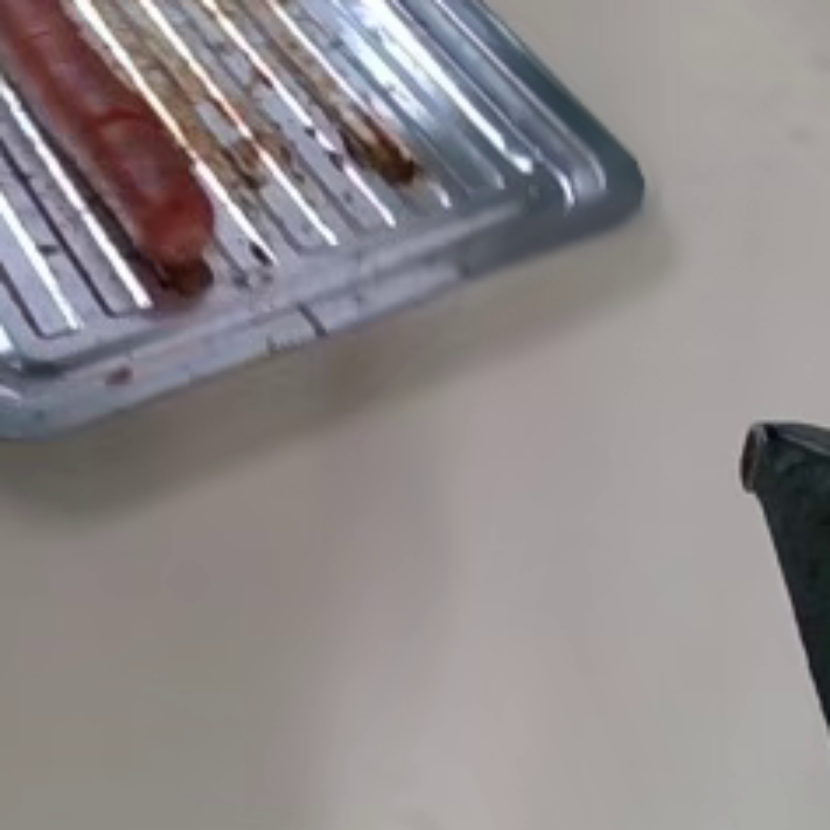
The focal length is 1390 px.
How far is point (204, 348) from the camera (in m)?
0.239
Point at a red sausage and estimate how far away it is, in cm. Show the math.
Pixel: (99, 120)
Edge pixels: (42, 125), (111, 72)
Apparent size = √((111 − 42)² + (125 − 72)²) = 87 px
Actual size ≈ 1.7 cm
Depth = focal length × actual size / apparent size = 1390 × 1.7 / 87 = 27.2 cm
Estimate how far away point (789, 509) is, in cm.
10.0
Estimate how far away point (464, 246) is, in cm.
26.1
